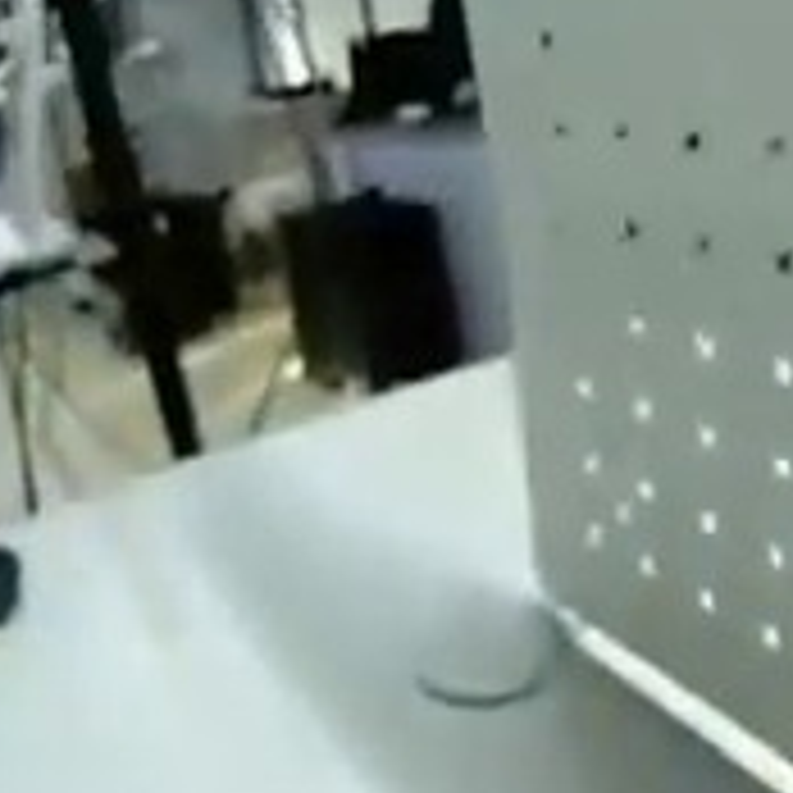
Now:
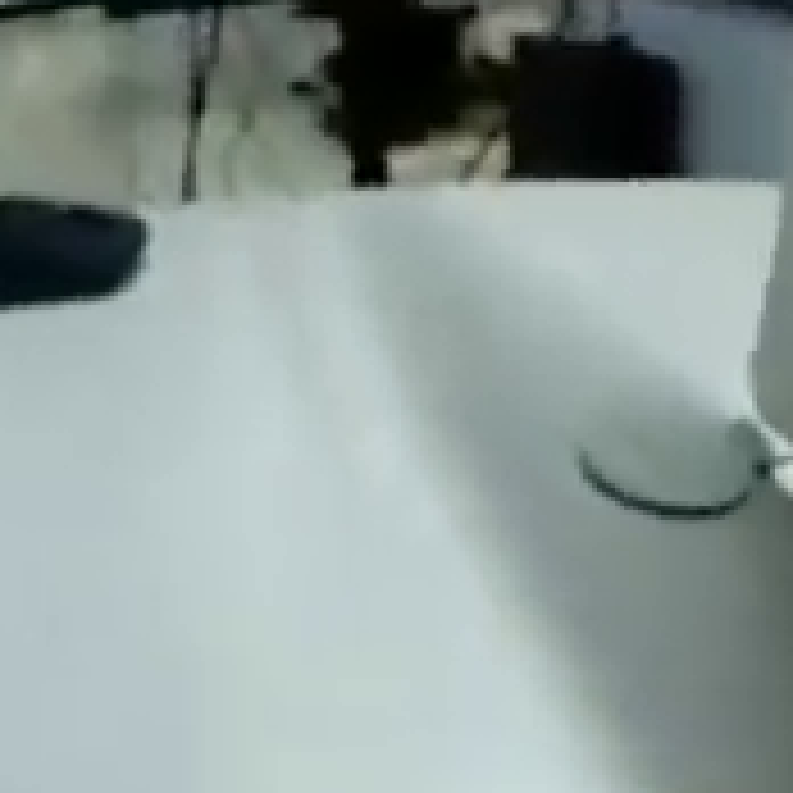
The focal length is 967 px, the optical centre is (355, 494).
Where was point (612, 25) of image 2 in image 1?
[362, 178]
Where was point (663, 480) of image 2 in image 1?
[488, 676]
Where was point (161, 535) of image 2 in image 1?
out of view
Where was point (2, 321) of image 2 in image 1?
out of view
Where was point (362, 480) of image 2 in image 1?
[255, 743]
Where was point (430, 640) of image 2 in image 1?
out of view
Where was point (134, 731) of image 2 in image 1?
out of view
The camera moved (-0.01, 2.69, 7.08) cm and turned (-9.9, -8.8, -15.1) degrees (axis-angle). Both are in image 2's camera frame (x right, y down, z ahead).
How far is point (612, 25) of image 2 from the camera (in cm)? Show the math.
In image 1: (362, 178)
Lens distortion: too large to triangulate
Depth by eye ≈ 234.2 cm
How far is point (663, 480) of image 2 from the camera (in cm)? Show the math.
In image 1: (488, 676)
Lens distortion: too large to triangulate
Depth by eye ≈ 25.1 cm
